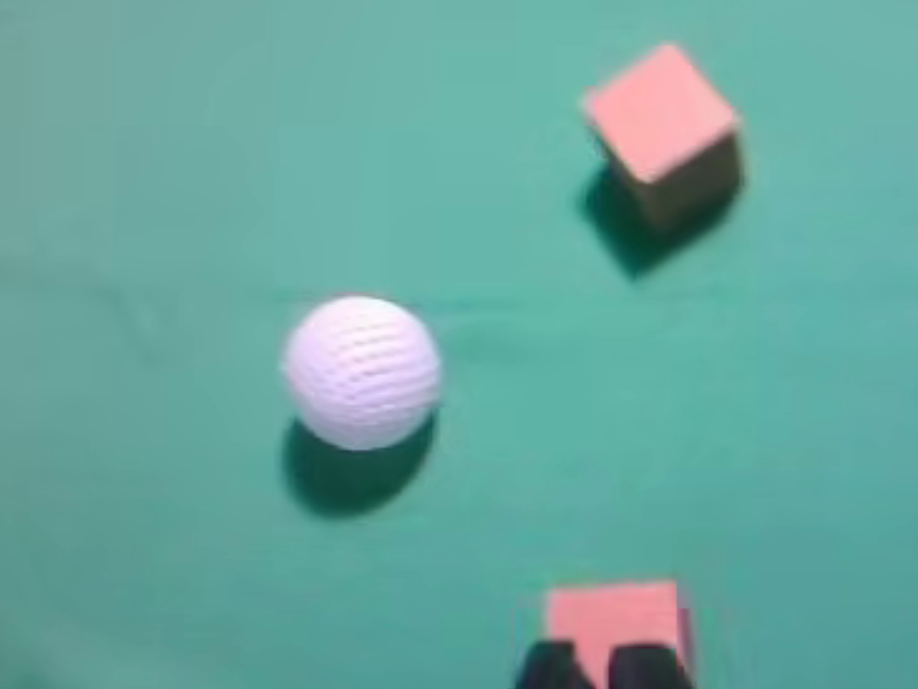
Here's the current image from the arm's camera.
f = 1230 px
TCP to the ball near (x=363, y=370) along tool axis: 187 millimeters
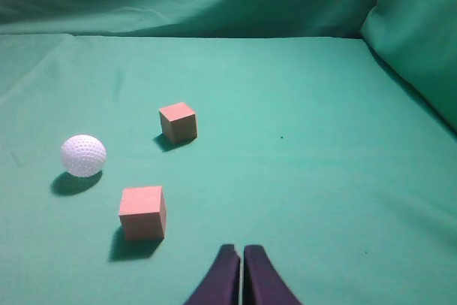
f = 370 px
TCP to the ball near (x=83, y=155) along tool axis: 207 millimeters
